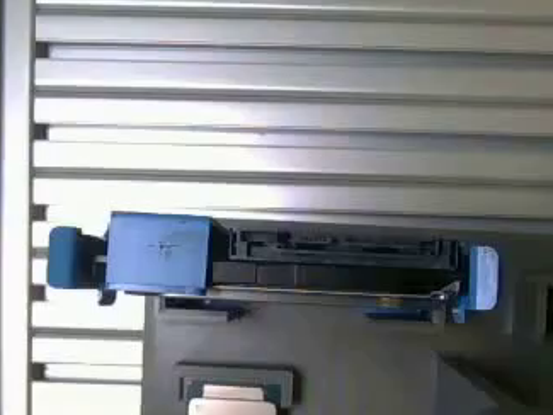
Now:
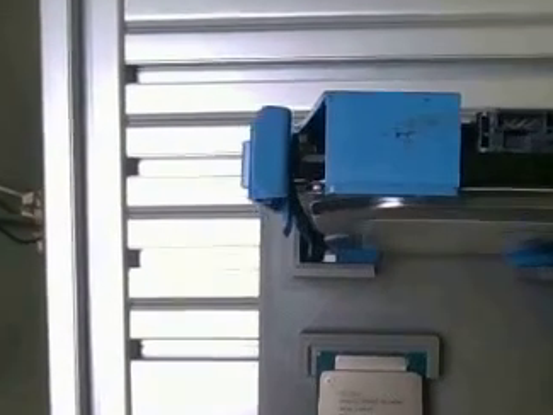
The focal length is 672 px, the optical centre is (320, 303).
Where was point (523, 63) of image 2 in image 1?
[378, 137]
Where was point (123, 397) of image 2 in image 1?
[25, 414]
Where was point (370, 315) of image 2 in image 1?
[237, 350]
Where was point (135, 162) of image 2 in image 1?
[40, 207]
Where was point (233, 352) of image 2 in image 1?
[123, 376]
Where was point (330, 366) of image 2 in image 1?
[199, 394]
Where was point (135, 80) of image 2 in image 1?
[42, 134]
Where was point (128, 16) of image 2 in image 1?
[38, 81]
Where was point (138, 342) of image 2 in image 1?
[41, 365]
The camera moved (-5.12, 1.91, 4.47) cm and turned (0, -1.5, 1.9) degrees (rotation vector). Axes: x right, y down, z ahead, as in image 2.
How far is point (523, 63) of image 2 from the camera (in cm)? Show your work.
Same point in image 1: (378, 137)
Lens distortion: small
Corrected for the turn = (378, 137) rotated by (0, 1.5, -1.9) degrees = (390, 134)
Shift in x = 390 - 523 = -133 px
Pixels from centre = 390 - 320 = 70 px
Depth = (focal length * move right - pixels from centre * move ahead) / shift = (672 * (-5.12) - 70 * 4.47) / (-133) = (-3440.64 - 312.9) / (-133) = -3753.54 / (-133) = 28.2 cm
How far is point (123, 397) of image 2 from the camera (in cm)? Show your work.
Same point in image 1: (25, 414)
Lens distortion: small
Corrected for the turn = (25, 414) rotated by (0, 1.5, -1.9) degrees = (50, 422)
Shift in x = 50 - 123 = -73 px
Pixels from centre = 50 - 320 = -270 px
Depth = (focal length * move right - pixels from centre * move ahead) / shift = (672 * (-5.12) - (-270) * 4.47) / (-73) = (-3440.64 - (-1206.9)) / (-73) = -2233.74 / (-73) = 30.6 cm
